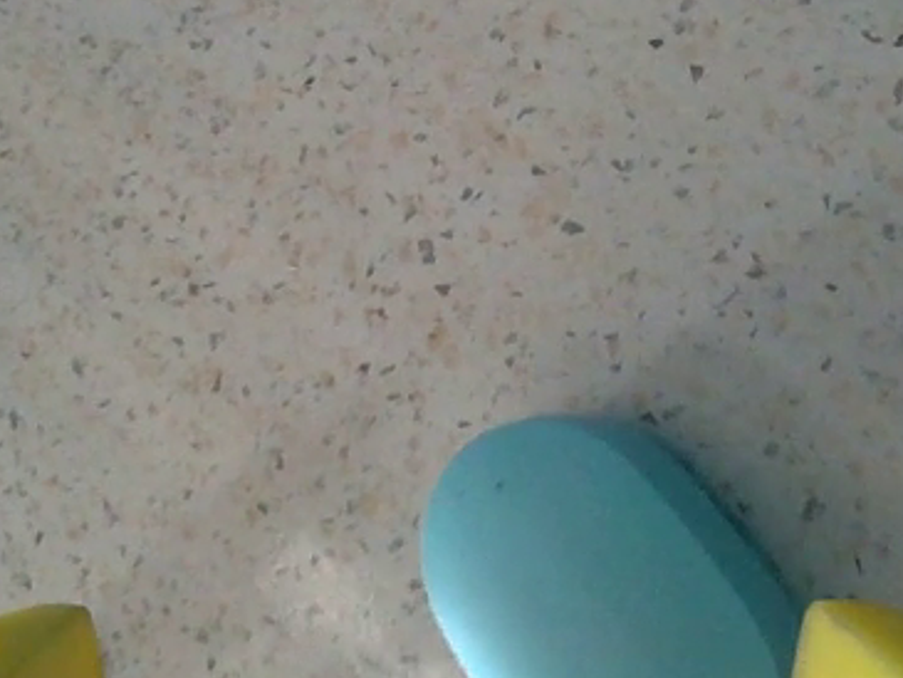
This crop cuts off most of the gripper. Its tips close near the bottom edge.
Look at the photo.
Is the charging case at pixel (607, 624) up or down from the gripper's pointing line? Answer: Down
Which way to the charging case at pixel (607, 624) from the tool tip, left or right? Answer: Right
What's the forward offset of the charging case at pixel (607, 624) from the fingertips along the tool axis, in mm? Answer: 26 millimetres
